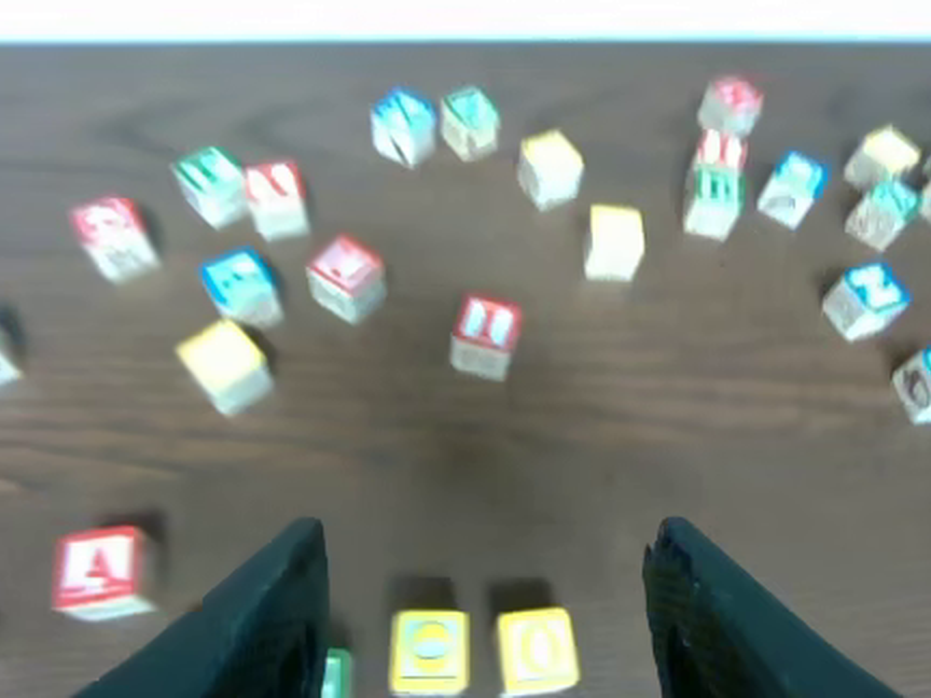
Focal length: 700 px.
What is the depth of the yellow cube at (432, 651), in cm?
28.0
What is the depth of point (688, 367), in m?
0.41
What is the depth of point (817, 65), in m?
0.59
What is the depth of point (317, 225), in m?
0.44
